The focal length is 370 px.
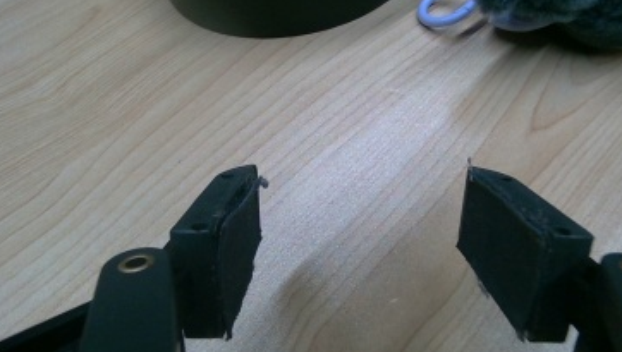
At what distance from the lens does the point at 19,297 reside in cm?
13.2

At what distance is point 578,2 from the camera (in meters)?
0.13

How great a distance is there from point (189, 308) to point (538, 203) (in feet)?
0.24

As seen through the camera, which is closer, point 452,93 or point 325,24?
point 452,93

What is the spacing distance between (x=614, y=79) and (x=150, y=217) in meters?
0.19

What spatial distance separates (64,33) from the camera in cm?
20.9

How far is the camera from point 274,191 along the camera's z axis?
14.1 cm

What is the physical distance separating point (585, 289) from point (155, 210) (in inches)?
5.25

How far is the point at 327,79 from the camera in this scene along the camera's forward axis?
0.546 ft

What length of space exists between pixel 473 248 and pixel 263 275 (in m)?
0.07

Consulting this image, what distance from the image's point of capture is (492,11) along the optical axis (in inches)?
5.23

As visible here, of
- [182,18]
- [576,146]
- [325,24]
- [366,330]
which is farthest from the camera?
[182,18]

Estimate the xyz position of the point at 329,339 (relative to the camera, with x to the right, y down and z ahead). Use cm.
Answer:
(0.6, 4.9, 11.2)

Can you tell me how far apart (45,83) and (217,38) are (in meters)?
0.09

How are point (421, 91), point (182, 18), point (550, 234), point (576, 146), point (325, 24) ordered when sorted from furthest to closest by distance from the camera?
point (182, 18) → point (325, 24) → point (421, 91) → point (576, 146) → point (550, 234)

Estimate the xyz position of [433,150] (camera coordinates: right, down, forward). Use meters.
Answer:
(0.047, -0.010, 0.141)

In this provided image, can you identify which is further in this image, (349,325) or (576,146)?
(576,146)

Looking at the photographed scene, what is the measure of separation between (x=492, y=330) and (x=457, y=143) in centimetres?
6.7

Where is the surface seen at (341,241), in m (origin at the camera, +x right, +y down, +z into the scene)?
(0.010, 0.022, 0.128)

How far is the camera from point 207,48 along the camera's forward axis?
0.19m

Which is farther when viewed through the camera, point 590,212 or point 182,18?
point 182,18

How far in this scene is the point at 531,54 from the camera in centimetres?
15.9

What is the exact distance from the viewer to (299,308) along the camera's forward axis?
4.64 inches
